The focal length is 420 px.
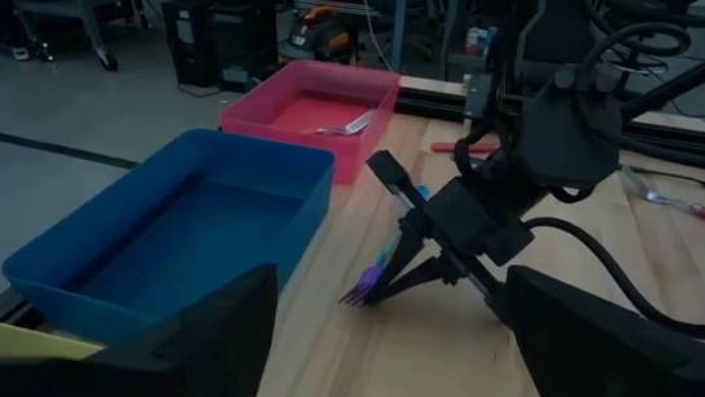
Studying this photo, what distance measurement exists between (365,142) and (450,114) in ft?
0.730

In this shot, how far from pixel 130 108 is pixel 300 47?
3.988 feet

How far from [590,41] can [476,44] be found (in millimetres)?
2272

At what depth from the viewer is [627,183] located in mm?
550

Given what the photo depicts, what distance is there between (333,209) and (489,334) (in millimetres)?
221

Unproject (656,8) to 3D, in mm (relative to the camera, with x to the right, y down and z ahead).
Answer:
(1974, -1232, 2669)

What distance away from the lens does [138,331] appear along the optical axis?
28.8 cm

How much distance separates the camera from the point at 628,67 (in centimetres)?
289.2

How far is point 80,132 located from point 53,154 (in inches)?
9.10

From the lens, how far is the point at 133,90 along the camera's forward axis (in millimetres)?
2881

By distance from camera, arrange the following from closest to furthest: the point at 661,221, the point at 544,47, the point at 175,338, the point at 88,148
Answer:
the point at 175,338 → the point at 544,47 → the point at 661,221 → the point at 88,148

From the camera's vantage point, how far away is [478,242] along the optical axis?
0.293m

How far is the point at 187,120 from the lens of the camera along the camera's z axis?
255.2 cm

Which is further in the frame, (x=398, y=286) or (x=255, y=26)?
(x=255, y=26)

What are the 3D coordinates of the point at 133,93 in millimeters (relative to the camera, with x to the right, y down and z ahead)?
(-1460, -699, 2842)

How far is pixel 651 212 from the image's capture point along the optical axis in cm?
49.9

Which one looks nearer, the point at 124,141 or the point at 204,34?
the point at 124,141

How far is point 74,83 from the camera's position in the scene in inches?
116.92

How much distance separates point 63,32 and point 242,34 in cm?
175.6

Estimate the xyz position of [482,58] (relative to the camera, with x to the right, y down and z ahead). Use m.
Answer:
(0.749, -0.802, 2.401)

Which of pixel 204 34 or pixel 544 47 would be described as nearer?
pixel 544 47

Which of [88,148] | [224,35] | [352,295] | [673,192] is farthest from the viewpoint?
[224,35]

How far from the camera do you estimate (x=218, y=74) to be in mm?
2914
